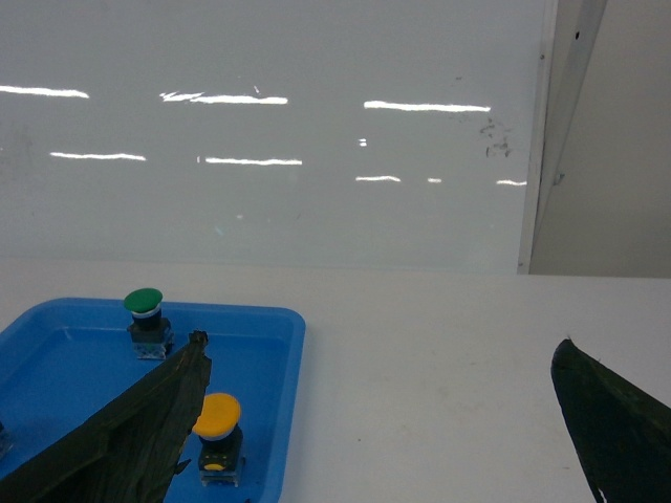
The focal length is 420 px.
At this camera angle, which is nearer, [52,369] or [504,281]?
[52,369]

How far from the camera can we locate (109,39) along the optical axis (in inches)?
23.35

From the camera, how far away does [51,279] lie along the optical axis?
60.7cm

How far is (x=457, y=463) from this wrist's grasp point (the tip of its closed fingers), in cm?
33.5

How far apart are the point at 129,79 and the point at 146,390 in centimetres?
66.3

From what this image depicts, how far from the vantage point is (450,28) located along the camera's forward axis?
23.70 inches

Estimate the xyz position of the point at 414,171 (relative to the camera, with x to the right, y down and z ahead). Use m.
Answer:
(0.111, -0.144, 0.652)

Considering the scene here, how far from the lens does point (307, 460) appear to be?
1.225ft

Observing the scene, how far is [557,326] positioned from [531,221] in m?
0.192

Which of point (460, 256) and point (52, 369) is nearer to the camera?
point (52, 369)

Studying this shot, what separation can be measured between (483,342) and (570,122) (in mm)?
355

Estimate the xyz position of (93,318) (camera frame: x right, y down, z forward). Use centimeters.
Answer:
(-29.8, 6.4, 50.5)

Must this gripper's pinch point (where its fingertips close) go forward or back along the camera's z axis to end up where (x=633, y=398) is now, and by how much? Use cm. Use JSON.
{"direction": "back", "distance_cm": 2.2}

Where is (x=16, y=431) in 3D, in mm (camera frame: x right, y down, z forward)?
(-296, 151, 384)

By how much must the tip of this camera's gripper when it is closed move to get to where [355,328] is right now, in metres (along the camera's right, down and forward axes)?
(0.008, 0.059, 0.435)

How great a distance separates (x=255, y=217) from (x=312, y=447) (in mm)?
383

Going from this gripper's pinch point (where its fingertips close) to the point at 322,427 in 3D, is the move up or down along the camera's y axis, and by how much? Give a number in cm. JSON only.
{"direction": "down", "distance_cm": 13.3}

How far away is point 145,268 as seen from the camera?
0.642 metres

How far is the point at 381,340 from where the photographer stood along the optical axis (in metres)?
0.519

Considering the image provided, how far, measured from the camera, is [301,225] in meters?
0.665

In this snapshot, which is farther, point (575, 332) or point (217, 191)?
point (217, 191)

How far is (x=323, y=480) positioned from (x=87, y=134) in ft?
1.943

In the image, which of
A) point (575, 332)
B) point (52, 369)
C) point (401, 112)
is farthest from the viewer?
point (401, 112)

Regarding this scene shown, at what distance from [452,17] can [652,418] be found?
0.655 meters

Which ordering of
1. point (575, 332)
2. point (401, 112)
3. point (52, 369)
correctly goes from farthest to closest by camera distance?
point (401, 112) > point (575, 332) > point (52, 369)

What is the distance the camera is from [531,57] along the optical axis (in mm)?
616

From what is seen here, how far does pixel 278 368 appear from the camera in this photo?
462 mm
